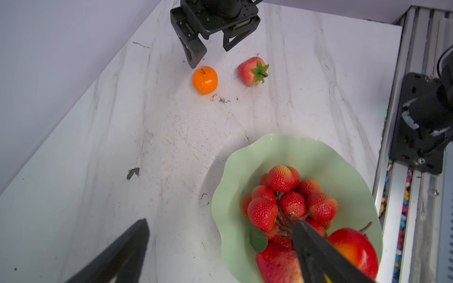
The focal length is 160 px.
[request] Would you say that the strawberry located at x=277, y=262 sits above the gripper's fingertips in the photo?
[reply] No.
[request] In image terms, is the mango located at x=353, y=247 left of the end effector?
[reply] No
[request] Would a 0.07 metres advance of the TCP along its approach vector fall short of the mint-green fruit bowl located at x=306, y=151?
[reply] Yes
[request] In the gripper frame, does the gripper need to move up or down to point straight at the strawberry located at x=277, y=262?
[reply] In the gripper's own frame, pointing straight at the strawberry located at x=277, y=262 requires the gripper to move down.
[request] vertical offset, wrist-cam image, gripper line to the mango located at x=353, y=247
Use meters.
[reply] A correction of 0.096 metres down.
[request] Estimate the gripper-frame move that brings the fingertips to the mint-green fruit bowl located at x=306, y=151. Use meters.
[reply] Shift 0.149 metres right, 0.054 metres down and 0.176 metres forward.
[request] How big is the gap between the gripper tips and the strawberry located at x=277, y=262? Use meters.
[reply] Close to 0.155 metres.
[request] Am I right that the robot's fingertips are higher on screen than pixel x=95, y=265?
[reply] Yes.
